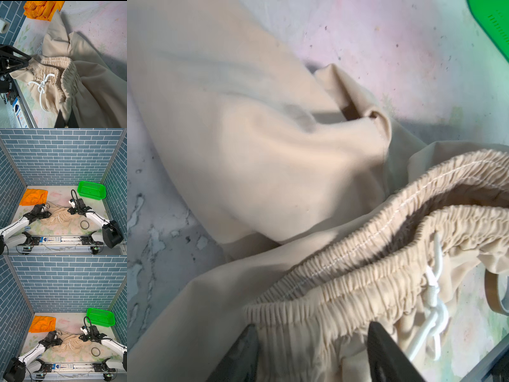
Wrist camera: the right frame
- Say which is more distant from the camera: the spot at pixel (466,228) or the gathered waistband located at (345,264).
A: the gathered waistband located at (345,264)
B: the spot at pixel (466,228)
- B
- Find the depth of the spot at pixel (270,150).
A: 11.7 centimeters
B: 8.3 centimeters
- A
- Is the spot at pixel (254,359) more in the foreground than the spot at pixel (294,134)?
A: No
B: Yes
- B
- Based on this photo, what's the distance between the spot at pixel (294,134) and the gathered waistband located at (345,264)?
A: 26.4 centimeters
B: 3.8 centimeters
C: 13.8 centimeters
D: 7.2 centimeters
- D
